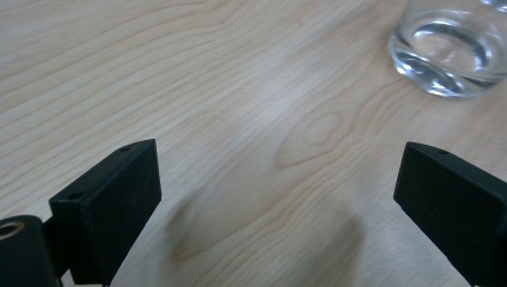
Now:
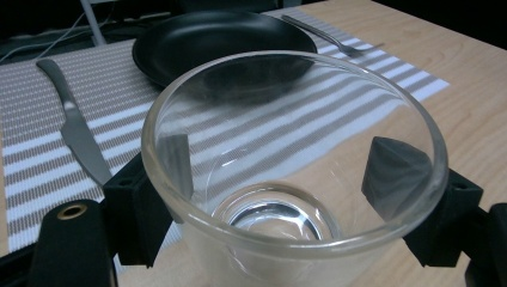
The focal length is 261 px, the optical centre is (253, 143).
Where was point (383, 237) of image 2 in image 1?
out of view
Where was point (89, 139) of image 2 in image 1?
out of view
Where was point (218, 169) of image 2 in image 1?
out of view
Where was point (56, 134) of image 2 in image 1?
out of view
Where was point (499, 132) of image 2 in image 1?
out of view
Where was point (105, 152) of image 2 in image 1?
out of view
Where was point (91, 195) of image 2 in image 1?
out of view
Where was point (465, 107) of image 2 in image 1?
out of view
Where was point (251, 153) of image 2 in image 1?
out of view
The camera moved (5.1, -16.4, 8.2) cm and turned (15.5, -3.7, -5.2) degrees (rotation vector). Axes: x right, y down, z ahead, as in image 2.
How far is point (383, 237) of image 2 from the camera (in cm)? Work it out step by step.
In image 1: out of view, so can't triangulate
Estimated depth ≈ 5.4 cm
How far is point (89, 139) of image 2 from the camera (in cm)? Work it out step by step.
In image 1: out of view, so can't triangulate
Estimated depth ≈ 22.0 cm
